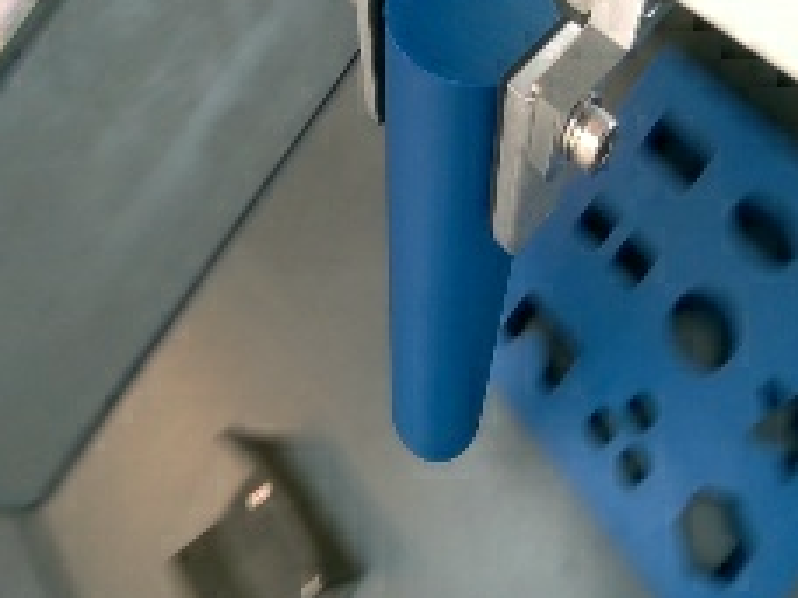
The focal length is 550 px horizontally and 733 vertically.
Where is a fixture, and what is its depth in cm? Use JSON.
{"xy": [264, 561], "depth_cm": 45.3}
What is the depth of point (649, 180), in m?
0.394
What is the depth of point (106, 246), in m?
0.510
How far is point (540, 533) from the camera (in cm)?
40.7
